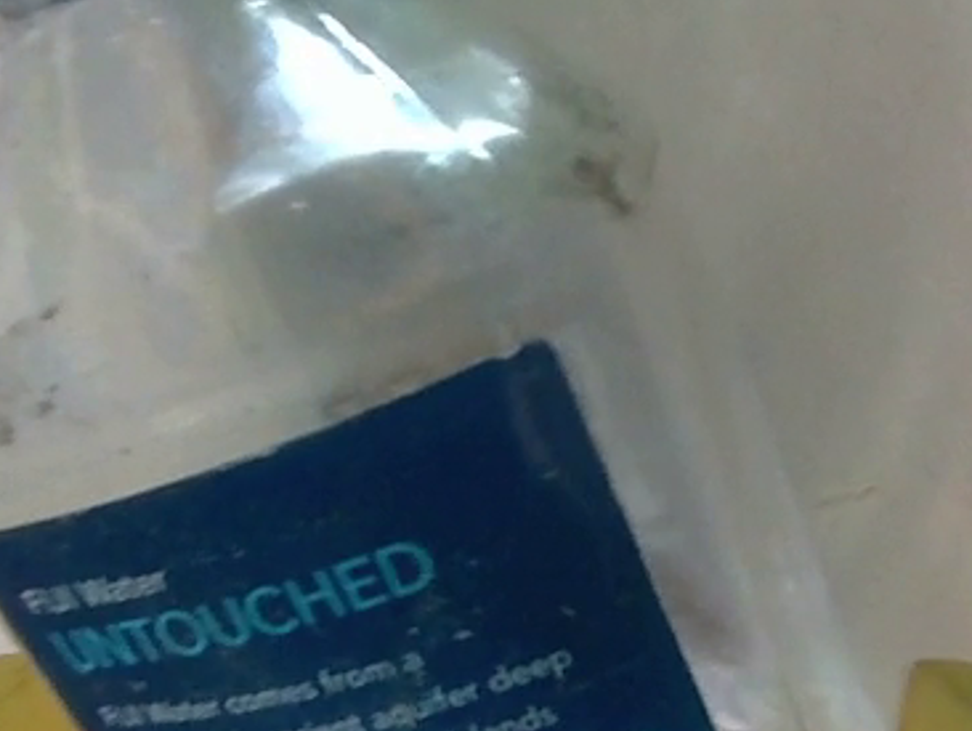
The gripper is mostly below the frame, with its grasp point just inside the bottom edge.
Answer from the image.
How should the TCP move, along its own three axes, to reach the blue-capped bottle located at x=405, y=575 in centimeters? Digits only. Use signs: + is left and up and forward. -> (1, 3, -2)
